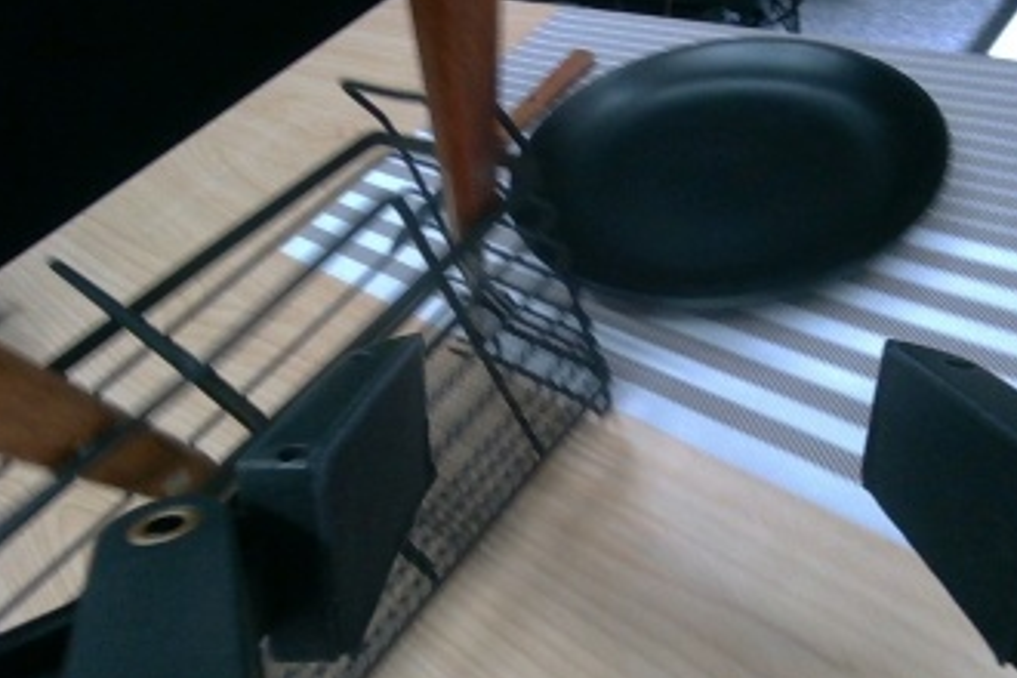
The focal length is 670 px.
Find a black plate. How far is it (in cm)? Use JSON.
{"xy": [738, 161], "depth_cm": 35.2}
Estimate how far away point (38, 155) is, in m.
0.801
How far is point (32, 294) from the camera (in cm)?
43.8
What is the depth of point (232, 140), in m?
0.507
